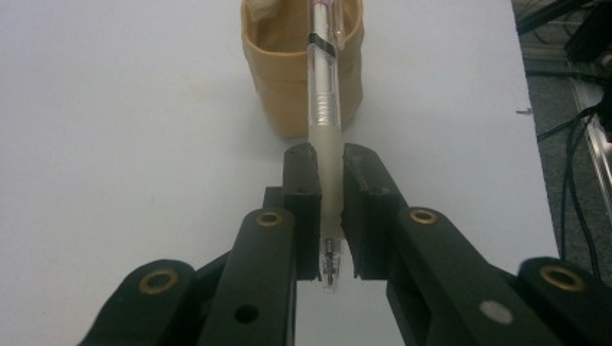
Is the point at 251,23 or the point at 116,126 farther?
the point at 116,126

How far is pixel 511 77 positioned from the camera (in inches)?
9.21

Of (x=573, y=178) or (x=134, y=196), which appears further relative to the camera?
(x=573, y=178)

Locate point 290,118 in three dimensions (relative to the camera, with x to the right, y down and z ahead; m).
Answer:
(-0.009, -0.034, 0.194)

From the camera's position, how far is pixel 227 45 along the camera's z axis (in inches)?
10.72

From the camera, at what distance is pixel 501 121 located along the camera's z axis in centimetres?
21.6

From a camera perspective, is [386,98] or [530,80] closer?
[386,98]

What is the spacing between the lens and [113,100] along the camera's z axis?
24.9cm

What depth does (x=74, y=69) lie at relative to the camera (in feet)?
0.89

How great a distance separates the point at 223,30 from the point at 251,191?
0.17 meters

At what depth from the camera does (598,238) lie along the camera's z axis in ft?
2.83

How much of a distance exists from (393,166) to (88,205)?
0.20m

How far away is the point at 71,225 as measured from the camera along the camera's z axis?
7.84 inches

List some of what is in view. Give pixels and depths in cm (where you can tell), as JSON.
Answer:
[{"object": "tan cup", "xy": [299, 68], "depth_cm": 15.7}, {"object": "clear pen", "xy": [322, 92]}]

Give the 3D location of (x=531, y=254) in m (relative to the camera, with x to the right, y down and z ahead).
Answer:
(0.126, 0.045, 0.173)

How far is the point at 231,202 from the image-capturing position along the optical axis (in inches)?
7.86

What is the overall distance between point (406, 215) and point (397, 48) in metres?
0.22

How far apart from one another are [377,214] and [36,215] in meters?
0.23
